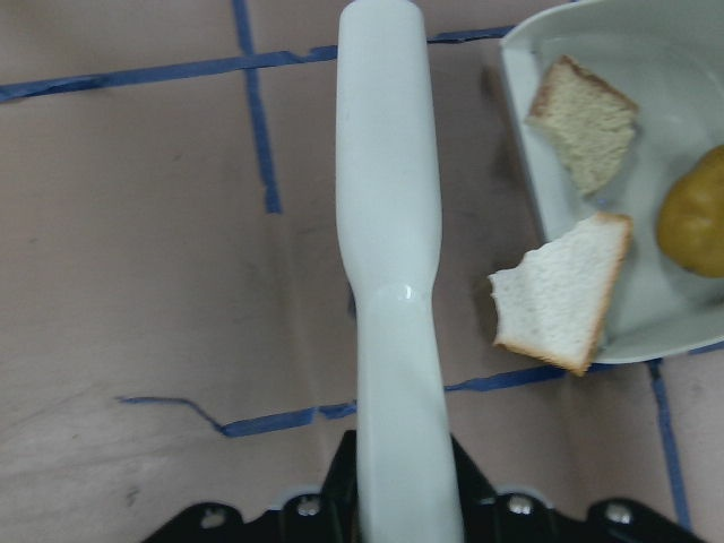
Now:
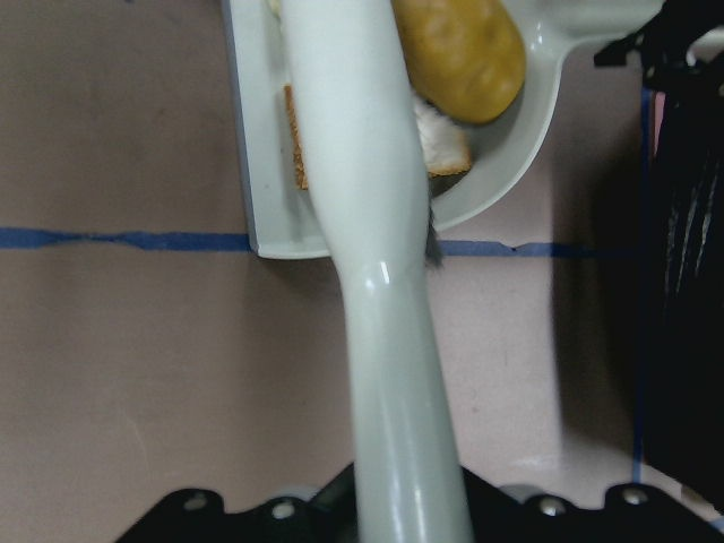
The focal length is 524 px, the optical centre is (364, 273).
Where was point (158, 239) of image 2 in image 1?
[486, 380]
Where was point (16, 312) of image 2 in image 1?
hidden
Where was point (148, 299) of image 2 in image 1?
[487, 429]
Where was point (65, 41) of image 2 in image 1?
hidden
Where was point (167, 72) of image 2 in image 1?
[472, 253]
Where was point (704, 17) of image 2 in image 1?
moved
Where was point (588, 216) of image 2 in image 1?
out of view
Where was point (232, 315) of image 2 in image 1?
[551, 431]
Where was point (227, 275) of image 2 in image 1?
[542, 399]
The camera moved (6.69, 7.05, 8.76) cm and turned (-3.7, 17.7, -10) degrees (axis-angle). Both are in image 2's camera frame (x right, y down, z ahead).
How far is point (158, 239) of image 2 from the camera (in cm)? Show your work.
In image 1: (486, 380)
Lens distortion: small
Corrected for the turn = (486, 380) rotated by (3.7, -17.7, 10) degrees = (305, 348)
Shift in x = 305 - 158 = 147 px
Pixels from centre = 305 - 364 = -59 px
Depth = (focal length × move right - pixels from centre × move ahead) / shift = (524 × 6.69 - (-59) × 8.76) / 147 = (3505.56 - (-516.84)) / 147 = 4022.4 / 147 = 27.4 cm
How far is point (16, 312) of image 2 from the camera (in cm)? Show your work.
In image 1: hidden, so can't triangulate
Depth by eye ≈ 25.1 cm
